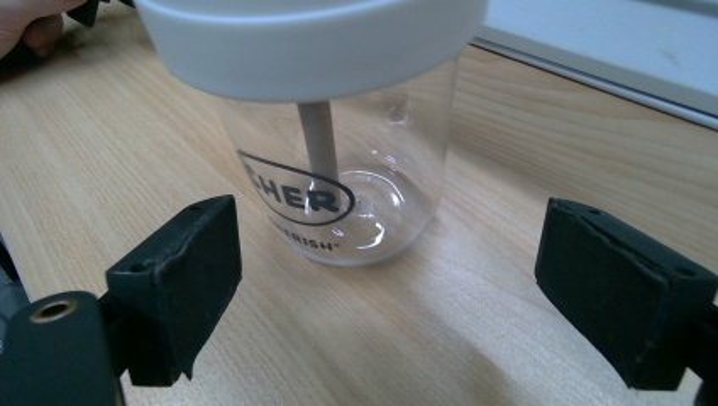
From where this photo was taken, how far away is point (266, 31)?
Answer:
6.1 centimeters
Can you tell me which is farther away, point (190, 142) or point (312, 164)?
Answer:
point (190, 142)
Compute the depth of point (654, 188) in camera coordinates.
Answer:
15.7 centimeters
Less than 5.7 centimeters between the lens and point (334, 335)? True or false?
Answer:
false
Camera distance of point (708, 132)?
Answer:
17.3 centimeters
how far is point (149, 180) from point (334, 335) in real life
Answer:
12.9 centimeters
